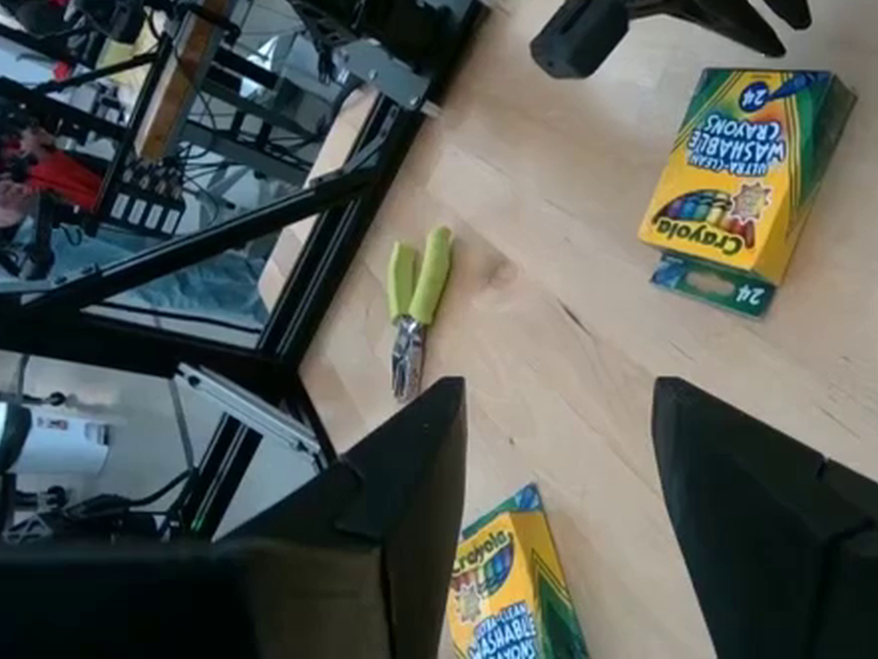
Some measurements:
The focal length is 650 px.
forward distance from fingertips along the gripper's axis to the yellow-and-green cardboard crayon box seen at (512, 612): 16.8 centimetres
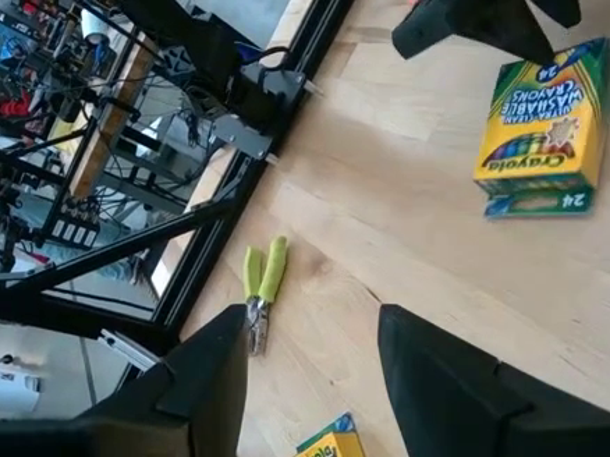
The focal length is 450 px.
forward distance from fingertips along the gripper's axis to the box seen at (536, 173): 19.2 centimetres
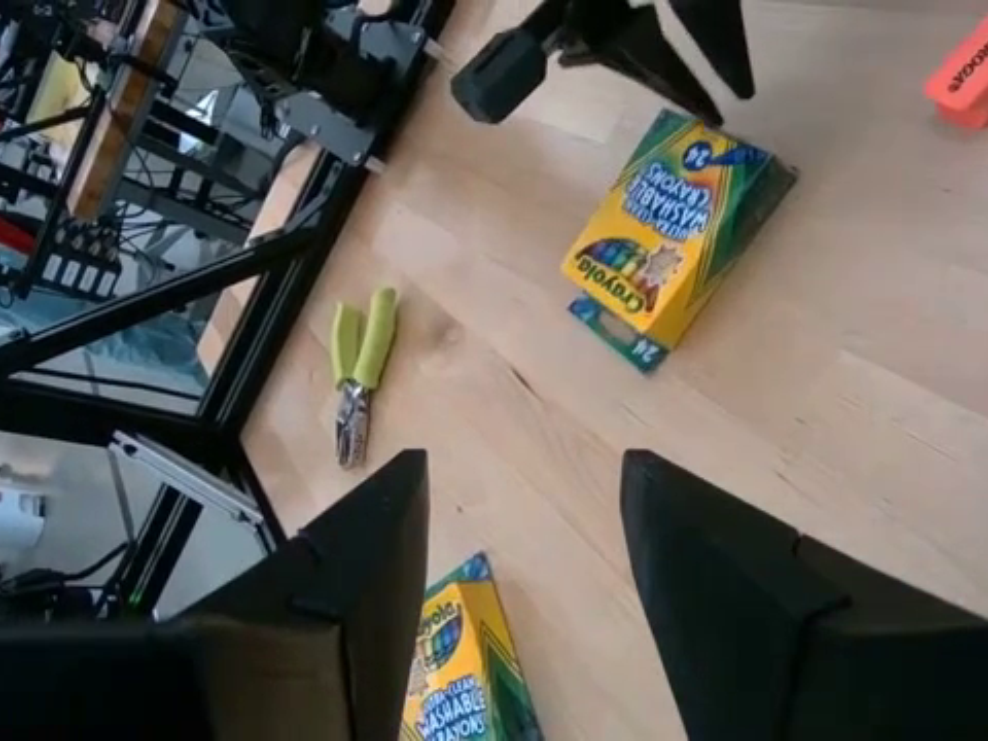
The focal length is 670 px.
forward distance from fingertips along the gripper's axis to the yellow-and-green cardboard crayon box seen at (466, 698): 16.3 centimetres
